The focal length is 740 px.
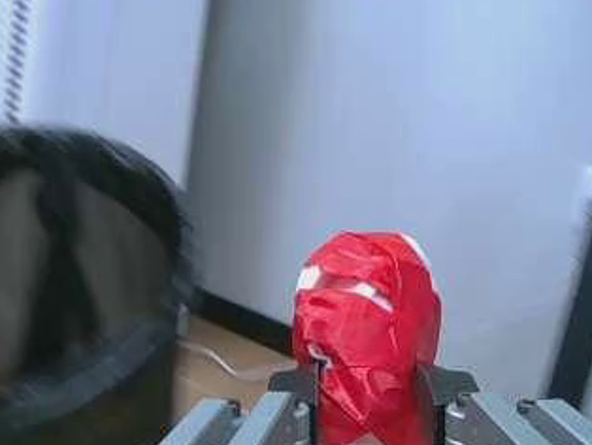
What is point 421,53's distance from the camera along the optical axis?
45.72 inches

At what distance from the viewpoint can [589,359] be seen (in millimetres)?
695

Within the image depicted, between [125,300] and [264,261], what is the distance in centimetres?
91.5

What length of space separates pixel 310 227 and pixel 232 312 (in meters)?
0.260

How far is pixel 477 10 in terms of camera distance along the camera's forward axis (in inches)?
42.96

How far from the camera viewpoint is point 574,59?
997 mm

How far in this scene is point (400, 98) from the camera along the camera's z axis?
1.192 metres

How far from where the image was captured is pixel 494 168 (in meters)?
1.082

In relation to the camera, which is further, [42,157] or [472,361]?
[472,361]

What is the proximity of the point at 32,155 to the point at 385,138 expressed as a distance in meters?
0.793

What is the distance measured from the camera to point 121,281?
1.633ft

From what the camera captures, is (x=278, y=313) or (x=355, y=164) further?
(x=278, y=313)

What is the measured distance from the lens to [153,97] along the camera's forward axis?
3.544ft

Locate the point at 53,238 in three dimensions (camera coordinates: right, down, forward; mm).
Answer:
(-165, 11, 512)

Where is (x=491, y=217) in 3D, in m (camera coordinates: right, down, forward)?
(0.292, -0.007, 1.089)

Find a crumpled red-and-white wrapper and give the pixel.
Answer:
(370,323)

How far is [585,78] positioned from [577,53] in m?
0.037

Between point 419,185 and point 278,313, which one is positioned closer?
point 419,185
